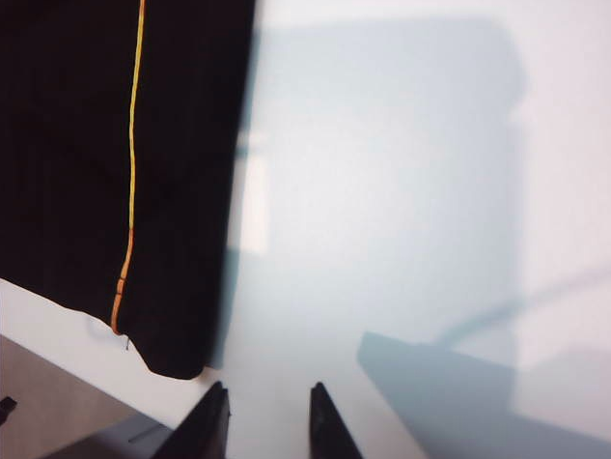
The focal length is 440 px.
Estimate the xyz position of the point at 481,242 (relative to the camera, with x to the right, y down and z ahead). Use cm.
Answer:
(4.5, 0.3, 11.3)

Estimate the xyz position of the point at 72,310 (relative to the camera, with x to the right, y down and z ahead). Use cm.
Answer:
(-10.1, 3.5, 19.2)

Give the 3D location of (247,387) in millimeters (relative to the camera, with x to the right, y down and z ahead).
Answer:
(-20, 55, 154)

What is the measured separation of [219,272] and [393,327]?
2.46 inches

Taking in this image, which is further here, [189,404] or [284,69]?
[189,404]

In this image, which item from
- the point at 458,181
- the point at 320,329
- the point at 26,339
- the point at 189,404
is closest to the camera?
the point at 458,181

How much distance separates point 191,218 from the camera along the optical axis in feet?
0.504

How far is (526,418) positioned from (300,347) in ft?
0.218

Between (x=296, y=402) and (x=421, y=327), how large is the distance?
51 millimetres

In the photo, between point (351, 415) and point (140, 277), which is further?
point (140, 277)

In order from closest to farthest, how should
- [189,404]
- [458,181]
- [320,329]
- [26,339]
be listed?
[458,181] → [320,329] → [189,404] → [26,339]

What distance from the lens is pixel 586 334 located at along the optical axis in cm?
10.5

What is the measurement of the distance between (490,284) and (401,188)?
34mm

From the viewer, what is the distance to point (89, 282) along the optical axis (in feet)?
0.602

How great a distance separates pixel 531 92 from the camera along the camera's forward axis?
4.09 inches

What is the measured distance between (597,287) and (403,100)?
0.066 metres

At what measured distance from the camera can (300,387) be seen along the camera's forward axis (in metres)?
0.144

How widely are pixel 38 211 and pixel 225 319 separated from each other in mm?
104

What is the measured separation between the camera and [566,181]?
103mm

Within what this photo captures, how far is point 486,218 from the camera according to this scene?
11.2 centimetres

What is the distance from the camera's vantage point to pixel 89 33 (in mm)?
164

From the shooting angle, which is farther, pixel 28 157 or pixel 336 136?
pixel 28 157

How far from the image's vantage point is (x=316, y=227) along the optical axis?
0.439 feet
